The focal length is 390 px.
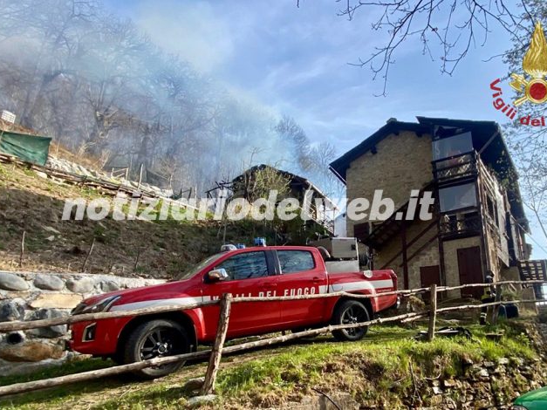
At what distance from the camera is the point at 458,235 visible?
1762cm

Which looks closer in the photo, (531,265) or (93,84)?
(531,265)

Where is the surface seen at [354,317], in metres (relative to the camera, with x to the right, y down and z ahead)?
(1.38, 1.92, 6.80)

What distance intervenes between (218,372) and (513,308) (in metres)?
9.05

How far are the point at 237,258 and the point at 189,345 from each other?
4.91ft

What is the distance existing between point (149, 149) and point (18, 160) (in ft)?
102

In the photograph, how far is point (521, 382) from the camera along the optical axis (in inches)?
308

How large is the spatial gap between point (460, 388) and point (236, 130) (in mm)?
51617

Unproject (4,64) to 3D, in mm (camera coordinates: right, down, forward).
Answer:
(-23592, -12300, 32889)

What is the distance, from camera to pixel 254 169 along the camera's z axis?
79.8 feet

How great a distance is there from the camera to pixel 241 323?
17.9 ft

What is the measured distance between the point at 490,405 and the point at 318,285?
3508 millimetres

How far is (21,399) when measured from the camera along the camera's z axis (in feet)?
14.4

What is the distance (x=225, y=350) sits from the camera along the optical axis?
164 inches

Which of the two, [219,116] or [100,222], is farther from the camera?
[219,116]

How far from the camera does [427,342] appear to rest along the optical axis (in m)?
6.57

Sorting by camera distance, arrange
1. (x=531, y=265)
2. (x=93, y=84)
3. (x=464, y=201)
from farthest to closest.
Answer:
1. (x=93, y=84)
2. (x=531, y=265)
3. (x=464, y=201)

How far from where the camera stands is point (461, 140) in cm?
1916

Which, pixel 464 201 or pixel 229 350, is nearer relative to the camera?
pixel 229 350

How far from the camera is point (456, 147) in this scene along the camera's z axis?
757 inches

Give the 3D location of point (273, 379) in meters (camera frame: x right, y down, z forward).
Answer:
(0.00, 1.90, 4.25)

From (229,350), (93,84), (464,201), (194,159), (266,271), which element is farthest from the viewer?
(194,159)

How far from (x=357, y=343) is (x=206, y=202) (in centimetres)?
1964
